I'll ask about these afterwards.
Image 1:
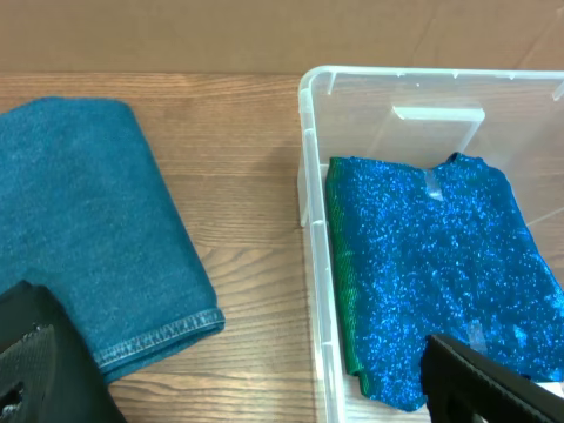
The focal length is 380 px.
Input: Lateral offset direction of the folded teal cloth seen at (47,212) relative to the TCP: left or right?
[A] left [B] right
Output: A
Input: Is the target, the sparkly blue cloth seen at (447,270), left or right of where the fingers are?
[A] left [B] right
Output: B
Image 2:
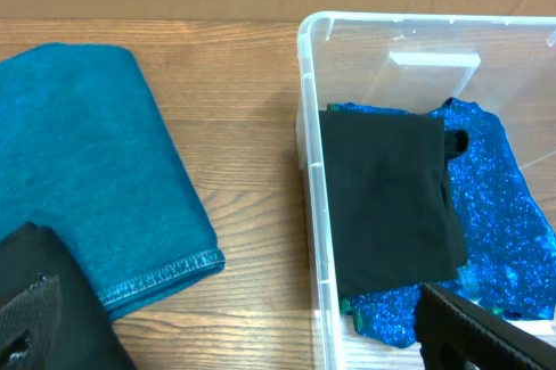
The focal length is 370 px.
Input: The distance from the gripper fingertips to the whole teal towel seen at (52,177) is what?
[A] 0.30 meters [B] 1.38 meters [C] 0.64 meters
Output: A
